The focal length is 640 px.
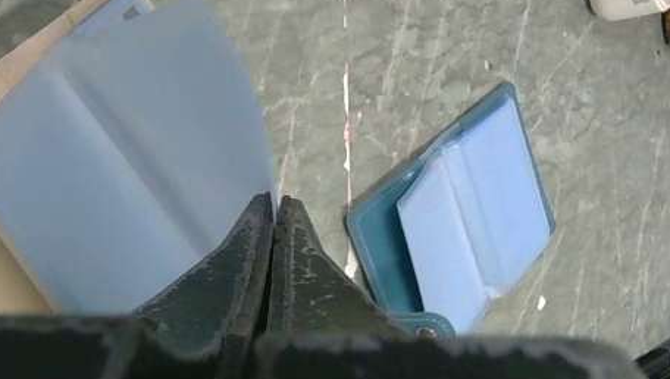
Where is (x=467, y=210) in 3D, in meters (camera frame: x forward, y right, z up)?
(0.347, 0.071, -0.011)

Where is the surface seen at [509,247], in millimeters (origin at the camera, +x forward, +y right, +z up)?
(373, 100, -32)

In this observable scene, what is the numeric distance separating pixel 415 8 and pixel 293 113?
0.102m

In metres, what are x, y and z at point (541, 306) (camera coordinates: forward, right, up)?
(0.426, 0.134, -0.075)

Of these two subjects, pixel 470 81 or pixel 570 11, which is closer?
pixel 470 81

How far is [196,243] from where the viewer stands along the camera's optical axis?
0.672ft

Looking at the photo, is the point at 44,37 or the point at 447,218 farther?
the point at 447,218

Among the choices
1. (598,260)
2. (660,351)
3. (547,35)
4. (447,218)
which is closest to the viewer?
(447,218)

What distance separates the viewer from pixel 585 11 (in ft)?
1.502

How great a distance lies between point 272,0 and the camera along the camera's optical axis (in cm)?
26.5

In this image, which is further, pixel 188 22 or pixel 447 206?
pixel 447 206

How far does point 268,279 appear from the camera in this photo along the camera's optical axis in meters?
0.095

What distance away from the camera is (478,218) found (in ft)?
1.160

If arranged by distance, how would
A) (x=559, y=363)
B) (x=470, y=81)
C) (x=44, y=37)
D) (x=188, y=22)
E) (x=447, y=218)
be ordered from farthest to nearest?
(x=470, y=81) > (x=447, y=218) > (x=188, y=22) > (x=44, y=37) > (x=559, y=363)

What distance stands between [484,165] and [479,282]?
65mm

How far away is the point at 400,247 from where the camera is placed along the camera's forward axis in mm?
316

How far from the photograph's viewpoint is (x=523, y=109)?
40.4 centimetres

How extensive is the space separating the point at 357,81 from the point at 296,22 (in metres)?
0.045

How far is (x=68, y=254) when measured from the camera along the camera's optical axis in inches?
7.17

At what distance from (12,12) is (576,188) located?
1.253ft

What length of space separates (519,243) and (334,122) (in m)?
0.152

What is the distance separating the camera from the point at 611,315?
19.65 inches
